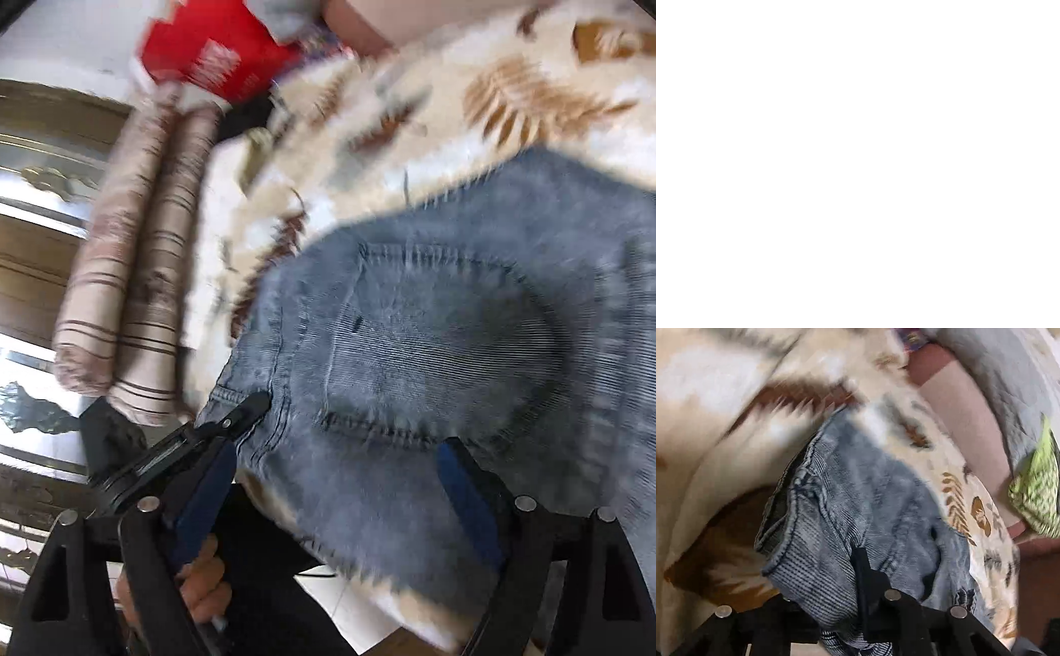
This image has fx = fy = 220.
the grey cushion at <992, 368> to the spot at pixel <862, 438> straight line ... 58cm
the spot at pixel <862, 438> z-depth ... 19cm
how much farther the spot at pixel <869, 330> is than the spot at pixel <973, 561> ... 11cm
the grey cushion at <992, 368> or the spot at pixel <788, 604> farther away ... The grey cushion at <992, 368>
distance from camera to the spot at pixel <982, 483> ... 66cm
